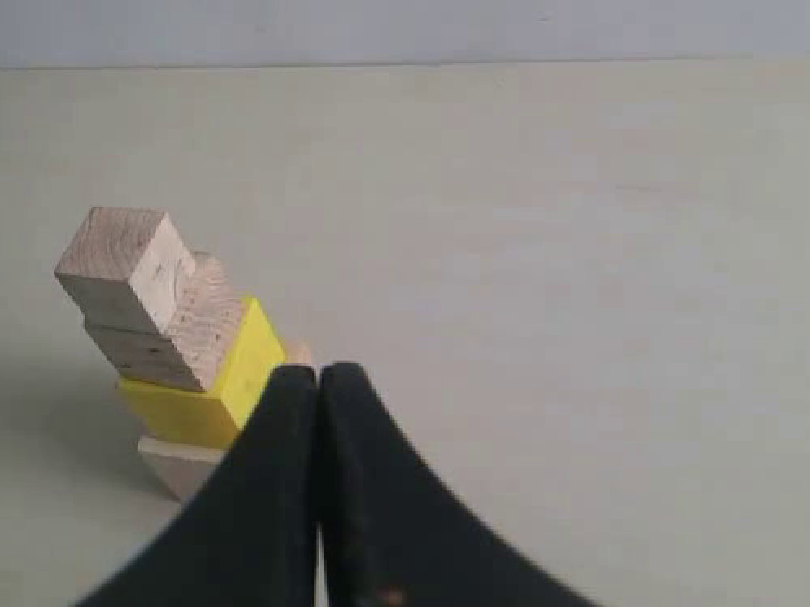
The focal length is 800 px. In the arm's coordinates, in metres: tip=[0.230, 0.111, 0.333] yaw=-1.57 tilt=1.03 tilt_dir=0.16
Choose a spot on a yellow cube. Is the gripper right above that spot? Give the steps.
Yellow cube: pixel (207, 419)
Going straight down, the gripper lands: below the picture
Gap right in the picture ≈ -0.114 m
Gap up in the picture ≈ 0.113 m
Picture right, in the arm's axes = (cos(yaw), sin(yaw)) = (cos(-1.57), sin(-1.57)) = (0.001, -1.000)
Picture up, in the arm's axes = (-sin(yaw), cos(yaw)) = (1.000, 0.001)
Move = gap right × picture right + gap up × picture up = -0.114 × (0.001, -1.000) + 0.113 × (1.000, 0.001) = (0.113, 0.114) m
Target = tip + move = (0.230, 0.111) + (0.113, 0.114) = (0.343, 0.225) m
Distance to move = √(0.113² + 0.114²) = 0.161 m
Lined up (within 0.02 m)? 0.161 ≥ 0.02, so no
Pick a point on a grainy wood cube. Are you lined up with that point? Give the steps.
Grainy wood cube: pixel (124, 269)
Going straight down, the gripper lands: below the picture
Gap right in the picture ≈ -0.113 m
Gap up in the picture ≈ 0.132 m
Picture right, in the arm's axes = (cos(yaw), sin(yaw)) = (cos(-1.57), sin(-1.57)) = (0.001, -1.000)
Picture up, in the arm's axes = (-sin(yaw), cos(yaw)) = (1.000, 0.001)
Move = gap right × picture right + gap up × picture up = -0.113 × (0.001, -1.000) + 0.132 × (1.000, 0.001) = (0.132, 0.113) m
Target = tip + move = (0.230, 0.111) + (0.132, 0.113) = (0.362, 0.224) m
Distance to move = √(0.132² + 0.113²) = 0.174 m
Lined up (within 0.02 m)? 0.174 ≥ 0.02, so no
